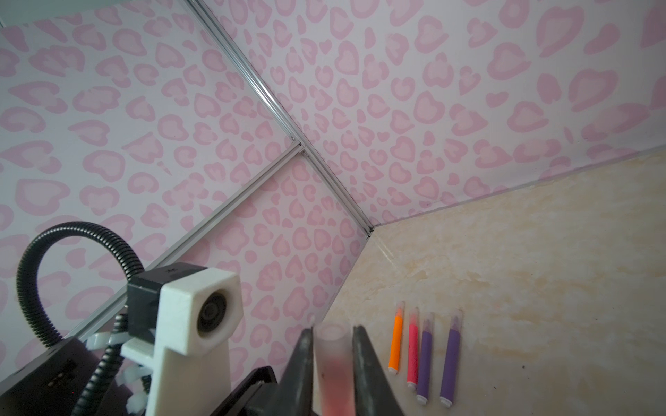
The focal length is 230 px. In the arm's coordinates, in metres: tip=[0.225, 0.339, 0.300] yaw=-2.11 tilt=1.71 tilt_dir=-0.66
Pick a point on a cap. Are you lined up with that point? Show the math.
Cap: pixel (332, 363)
Going straight down, the gripper lands at: (328, 342)
Gap right in the picture ≈ -0.003 m
Gap up in the picture ≈ -0.004 m
Picture right, in the arm's axes = (cos(yaw), sin(yaw)) = (cos(-2.11), sin(-2.11)) = (-0.513, -0.858)
Picture up, in the arm's axes = (-sin(yaw), cos(yaw)) = (0.858, -0.513)
Move = gap right * picture right + gap up * picture up = -0.003 * (-0.513, -0.858) + (-0.004) * (0.858, -0.513) = (-0.002, 0.005) m
Goal = tip + move = (0.225, 0.339) + (-0.002, 0.005) = (0.223, 0.344) m
Distance to move = sqrt((-0.002)^2 + 0.005^2) = 0.005 m
Lined up (within 0.02 m)? 0.005 < 0.02, so yes
